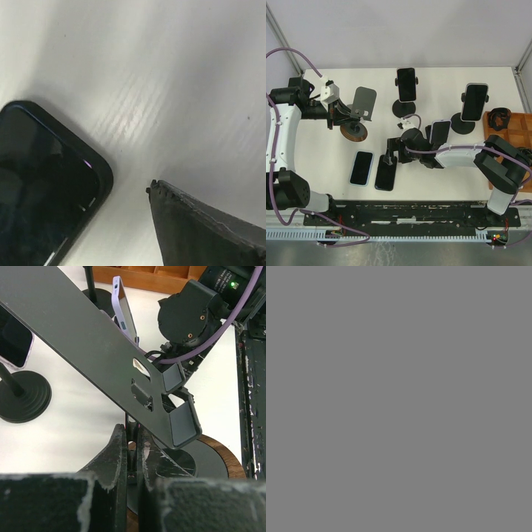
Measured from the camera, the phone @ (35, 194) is 6.6 inches away.
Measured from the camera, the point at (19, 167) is 6.7 inches away.
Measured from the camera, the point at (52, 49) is 6.6 inches away.
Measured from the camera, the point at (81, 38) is 6.4 inches away.
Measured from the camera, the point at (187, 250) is 4.3 inches away.
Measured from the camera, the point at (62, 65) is 6.6 inches away.
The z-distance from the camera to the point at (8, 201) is 6.8 inches.
